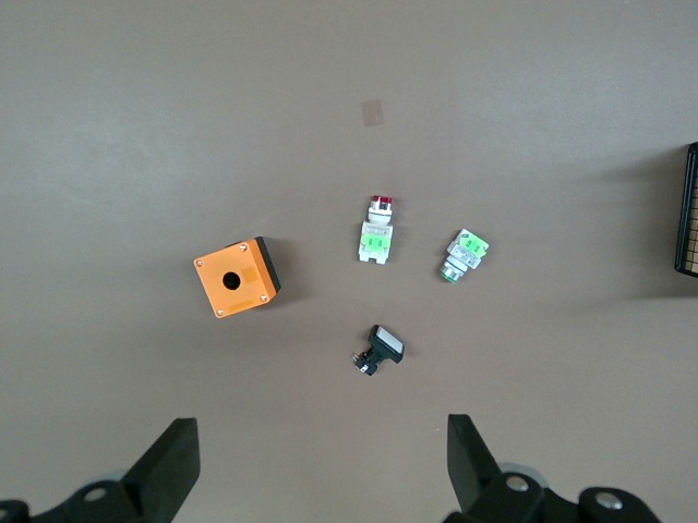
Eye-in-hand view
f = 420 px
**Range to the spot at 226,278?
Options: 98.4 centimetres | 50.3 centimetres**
50.3 centimetres

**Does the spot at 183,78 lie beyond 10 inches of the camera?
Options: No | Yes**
Yes

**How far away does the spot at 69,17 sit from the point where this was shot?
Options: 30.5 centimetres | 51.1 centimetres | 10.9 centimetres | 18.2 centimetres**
51.1 centimetres

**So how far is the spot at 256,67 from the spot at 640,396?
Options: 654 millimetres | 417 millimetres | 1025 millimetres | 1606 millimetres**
654 millimetres

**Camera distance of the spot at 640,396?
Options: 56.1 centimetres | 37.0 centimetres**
56.1 centimetres

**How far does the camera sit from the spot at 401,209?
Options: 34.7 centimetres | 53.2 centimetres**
53.2 centimetres

